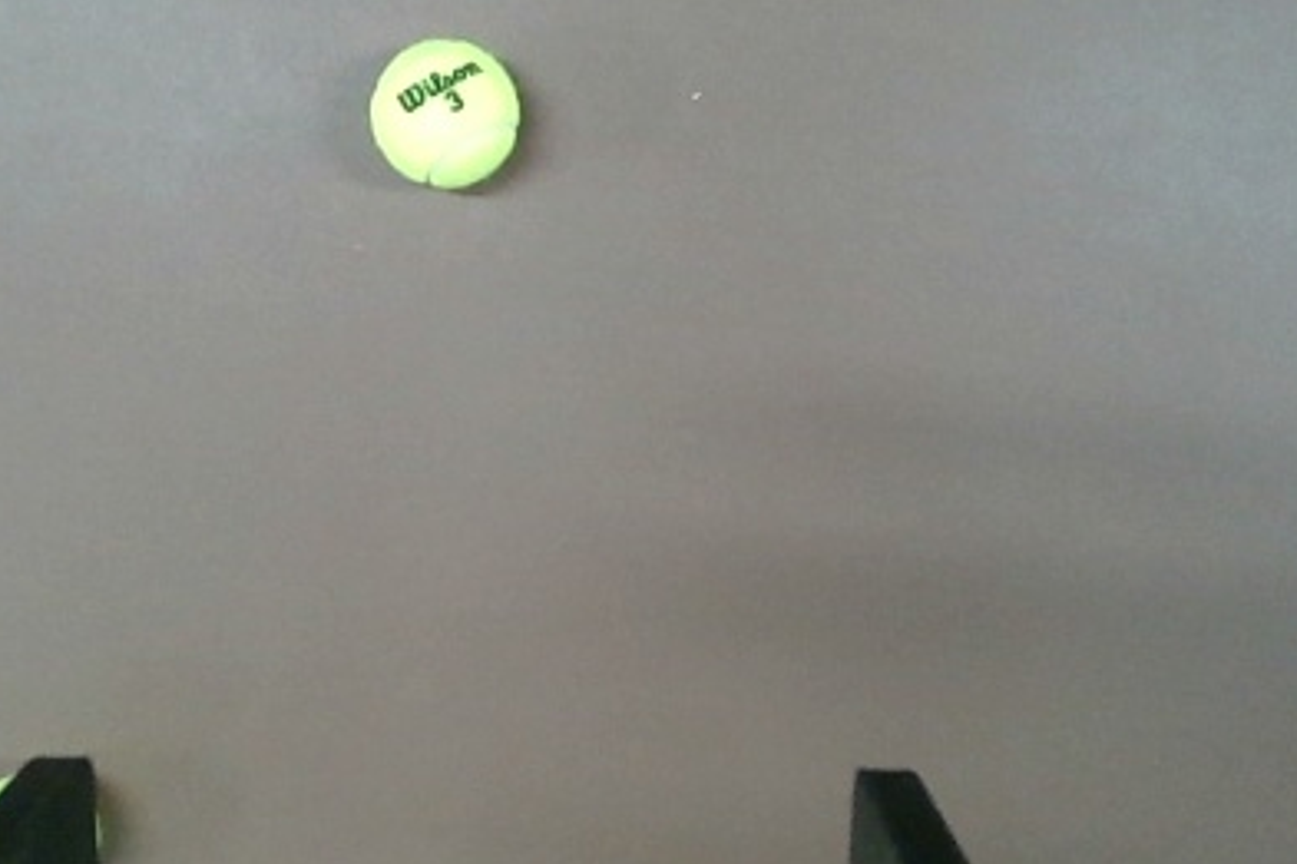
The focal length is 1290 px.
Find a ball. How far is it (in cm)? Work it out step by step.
Position in the image: (448, 110)
Endpoints: (445, 41), (445, 187)
Apparent span = 187 - 41 = 146 px
Real span ~ 6.6 cm
Depth = focal length * real span / apparent span = 1290 * 6.6 / 146 = 58.3 cm
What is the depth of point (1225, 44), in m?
0.636
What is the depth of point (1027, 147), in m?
0.640
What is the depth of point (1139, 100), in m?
0.638
